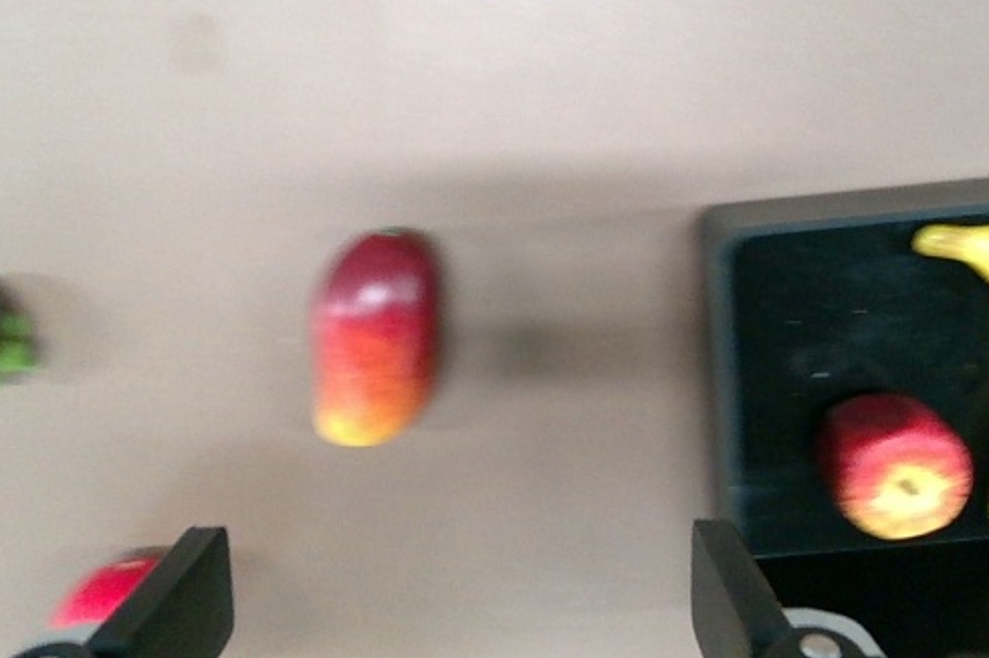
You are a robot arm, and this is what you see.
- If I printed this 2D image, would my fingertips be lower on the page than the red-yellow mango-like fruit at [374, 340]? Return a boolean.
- True.
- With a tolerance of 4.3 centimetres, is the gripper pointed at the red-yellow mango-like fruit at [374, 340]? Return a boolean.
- False
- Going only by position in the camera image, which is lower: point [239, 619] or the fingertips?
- Point [239, 619].
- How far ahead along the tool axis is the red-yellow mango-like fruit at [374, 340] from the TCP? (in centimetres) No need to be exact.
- Roughly 23 centimetres.
